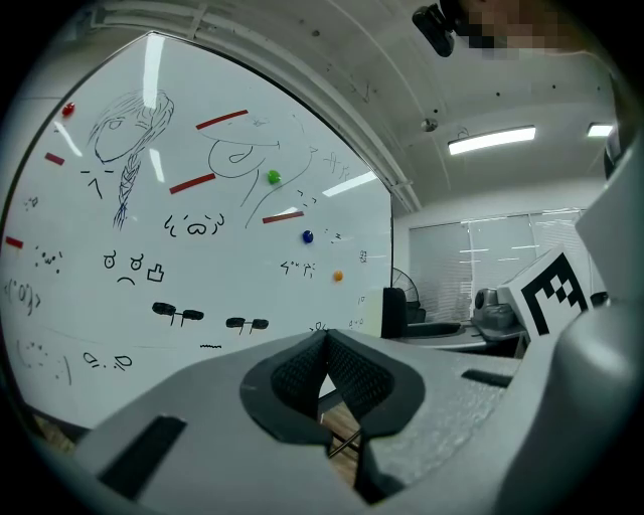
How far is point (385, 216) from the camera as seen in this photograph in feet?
2.302

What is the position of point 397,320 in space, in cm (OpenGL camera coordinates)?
(8.0, -6.9, -14.7)

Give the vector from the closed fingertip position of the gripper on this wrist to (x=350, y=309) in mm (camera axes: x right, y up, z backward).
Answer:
(79, -115, -352)

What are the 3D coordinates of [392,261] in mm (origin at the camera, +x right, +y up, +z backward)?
(353, -24, -730)

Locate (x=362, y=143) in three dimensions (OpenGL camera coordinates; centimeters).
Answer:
(47.4, 136.0, -154.6)

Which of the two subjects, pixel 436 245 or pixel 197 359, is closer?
pixel 197 359

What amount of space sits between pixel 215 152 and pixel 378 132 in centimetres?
240.6

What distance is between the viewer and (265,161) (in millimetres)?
286

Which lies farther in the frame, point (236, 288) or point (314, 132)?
point (314, 132)

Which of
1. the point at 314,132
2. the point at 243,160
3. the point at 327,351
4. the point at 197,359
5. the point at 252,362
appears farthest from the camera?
the point at 314,132

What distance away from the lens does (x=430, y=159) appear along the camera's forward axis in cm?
202.3

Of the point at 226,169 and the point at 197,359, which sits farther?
the point at 226,169

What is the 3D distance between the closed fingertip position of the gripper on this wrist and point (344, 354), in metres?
0.029

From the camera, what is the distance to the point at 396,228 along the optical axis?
294.2 cm

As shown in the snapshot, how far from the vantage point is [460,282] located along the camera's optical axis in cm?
216.6

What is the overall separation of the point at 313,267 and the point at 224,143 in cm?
33.0

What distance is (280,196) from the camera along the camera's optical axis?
0.311m

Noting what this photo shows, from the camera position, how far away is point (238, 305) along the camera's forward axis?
242 millimetres

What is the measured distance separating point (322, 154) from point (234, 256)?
387 millimetres

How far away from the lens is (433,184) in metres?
2.451

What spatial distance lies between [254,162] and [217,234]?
168 millimetres

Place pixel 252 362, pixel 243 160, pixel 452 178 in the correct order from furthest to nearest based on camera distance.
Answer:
pixel 452 178 → pixel 243 160 → pixel 252 362

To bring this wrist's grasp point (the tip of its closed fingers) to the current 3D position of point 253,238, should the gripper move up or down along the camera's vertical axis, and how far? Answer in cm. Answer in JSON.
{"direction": "up", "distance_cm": 8.6}

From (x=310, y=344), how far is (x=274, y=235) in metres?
0.250

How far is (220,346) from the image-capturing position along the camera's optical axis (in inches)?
8.26

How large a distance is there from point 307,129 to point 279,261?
400 mm

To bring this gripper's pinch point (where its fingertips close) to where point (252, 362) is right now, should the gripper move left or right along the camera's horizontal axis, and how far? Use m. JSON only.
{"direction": "left", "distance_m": 0.042}
